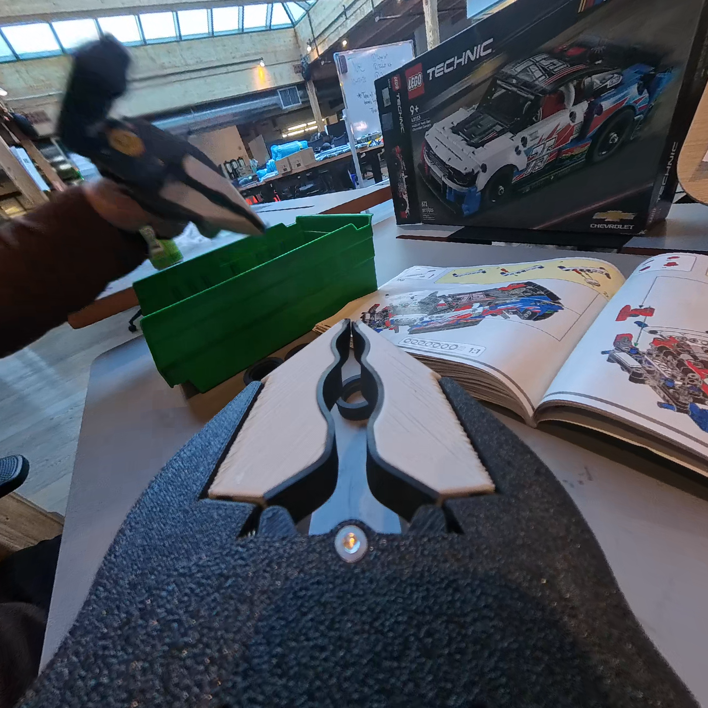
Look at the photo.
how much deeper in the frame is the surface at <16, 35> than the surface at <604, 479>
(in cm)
Approx. 428.8 cm.
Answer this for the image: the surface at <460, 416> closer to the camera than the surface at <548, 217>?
Yes.
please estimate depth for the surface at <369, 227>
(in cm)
Approx. 36.9 cm.
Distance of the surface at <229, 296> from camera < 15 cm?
No.
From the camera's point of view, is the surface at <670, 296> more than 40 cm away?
No.
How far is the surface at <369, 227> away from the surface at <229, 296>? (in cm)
Approx. 18.9 cm.
